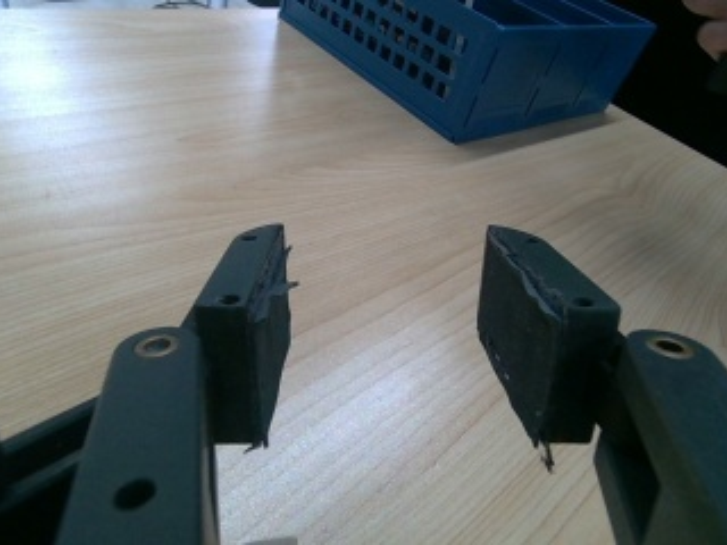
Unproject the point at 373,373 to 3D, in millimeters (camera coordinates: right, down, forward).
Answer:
(4, 43, 211)

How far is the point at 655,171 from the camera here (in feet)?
1.458

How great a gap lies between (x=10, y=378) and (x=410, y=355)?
15.5 cm

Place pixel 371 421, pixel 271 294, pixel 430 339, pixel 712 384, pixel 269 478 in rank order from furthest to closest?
pixel 430 339 → pixel 371 421 → pixel 269 478 → pixel 271 294 → pixel 712 384

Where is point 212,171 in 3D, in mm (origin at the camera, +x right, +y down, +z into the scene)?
(-88, -59, 285)

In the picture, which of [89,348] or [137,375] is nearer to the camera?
[137,375]

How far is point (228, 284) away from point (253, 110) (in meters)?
0.295

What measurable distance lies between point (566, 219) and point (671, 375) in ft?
0.990

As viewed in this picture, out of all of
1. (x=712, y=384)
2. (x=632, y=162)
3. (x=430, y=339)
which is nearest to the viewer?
(x=712, y=384)

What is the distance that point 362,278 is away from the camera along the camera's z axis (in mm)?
251

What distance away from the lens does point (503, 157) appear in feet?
1.278

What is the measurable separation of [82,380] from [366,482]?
0.110 m

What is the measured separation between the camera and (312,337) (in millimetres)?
217

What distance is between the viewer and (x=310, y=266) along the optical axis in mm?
248

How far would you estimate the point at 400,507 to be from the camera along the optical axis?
0.173 meters

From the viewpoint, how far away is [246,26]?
1.504 ft

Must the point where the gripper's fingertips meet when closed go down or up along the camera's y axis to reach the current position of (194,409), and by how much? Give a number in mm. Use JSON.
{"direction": "down", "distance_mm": 22}

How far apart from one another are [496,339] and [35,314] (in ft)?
0.593

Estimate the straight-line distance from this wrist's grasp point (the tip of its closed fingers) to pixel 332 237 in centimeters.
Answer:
16.3

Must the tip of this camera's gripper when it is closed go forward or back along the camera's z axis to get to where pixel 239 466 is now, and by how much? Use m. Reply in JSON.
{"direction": "forward", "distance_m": 0.062}

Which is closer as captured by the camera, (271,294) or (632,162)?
(271,294)

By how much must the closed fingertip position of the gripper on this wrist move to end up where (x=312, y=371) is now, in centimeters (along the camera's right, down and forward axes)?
(-2.4, 4.6, 9.6)

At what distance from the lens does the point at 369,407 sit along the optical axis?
0.651ft

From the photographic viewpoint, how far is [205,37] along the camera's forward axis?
0.417 metres

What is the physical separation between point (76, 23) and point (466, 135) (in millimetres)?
318

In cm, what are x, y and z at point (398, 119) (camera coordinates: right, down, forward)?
(2.8, -12.2, 39.3)
